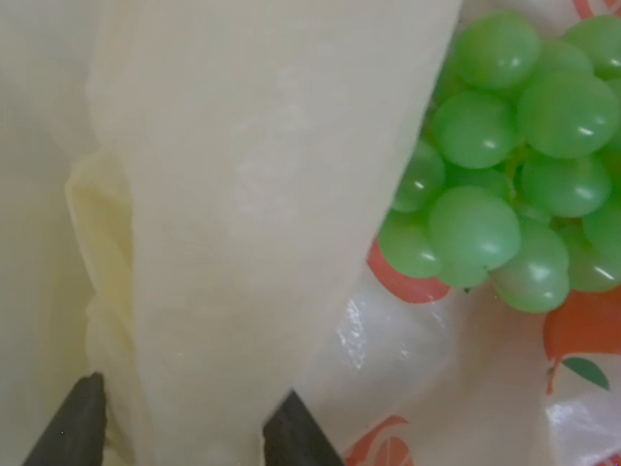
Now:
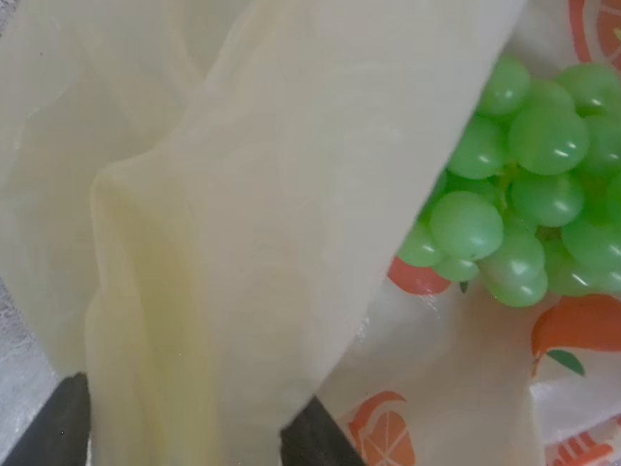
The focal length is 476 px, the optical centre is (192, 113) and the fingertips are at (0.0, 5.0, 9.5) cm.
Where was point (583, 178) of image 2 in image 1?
[607, 156]
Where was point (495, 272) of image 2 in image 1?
[508, 276]
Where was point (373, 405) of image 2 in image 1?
[374, 434]
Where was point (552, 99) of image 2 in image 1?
[566, 64]
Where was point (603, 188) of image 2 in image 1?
out of view
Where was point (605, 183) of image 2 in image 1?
out of view
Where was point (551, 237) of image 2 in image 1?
[567, 224]
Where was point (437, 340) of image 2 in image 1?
[441, 352]
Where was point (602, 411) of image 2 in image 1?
out of view
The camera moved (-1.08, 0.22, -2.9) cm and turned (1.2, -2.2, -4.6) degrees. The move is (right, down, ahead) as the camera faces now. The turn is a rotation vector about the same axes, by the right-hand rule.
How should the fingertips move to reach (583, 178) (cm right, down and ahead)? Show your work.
Match in image 1: (607, 156)
Lens distortion: small
With the camera's turn undone = (607, 156) rotated by (-1.2, 2.2, 4.6) degrees = (636, 203)
Parallax in x = 636 - 583 = 53 px
Pixels from centre = 636 - 192 = 444 px
Depth = (focal length * move right - pixels from centre * move ahead) / parallax = (476 * (-1.08) - 444 * (-2.9)) / 53 = (-514.08 - (-1287.6)) / 53 = 773.52 / 53 = 14.6 cm
Right of the camera: about 12.0 cm
Down from the camera: about 1.8 cm
Offset = (right, down, depth) - fingertips = (12.0, 1.8, 14.6) - (0.0, 5.0, 9.5) = (12.0, -3.2, 5.1) cm
Between the fingers? no
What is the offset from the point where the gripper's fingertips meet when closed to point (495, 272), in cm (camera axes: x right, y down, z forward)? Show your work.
Match in image 1: (508, 276)
Lens distortion: small
With the camera's turn undone = (508, 276) rotated by (-1.2, 2.2, 4.6) degrees = (523, 318)
Parallax in y = 318 - 272 = 46 px
Pixels from centre = 318 - 113 = 205 px
Depth = (focal length * move down - pixels from centre * move ahead) / parallax = (476 * 0.22 - 205 * (-2.9)) / 46 = (104.72 - (-594.5)) / 46 = 699.22 / 46 = 15.2 cm
Right of the camera: about 9.7 cm
Down from the camera: about 4.7 cm
Offset = (right, down, depth) - fingertips = (9.7, 4.7, 15.2) - (0.0, 5.0, 9.5) = (9.7, -0.3, 5.7) cm
Between the fingers? no
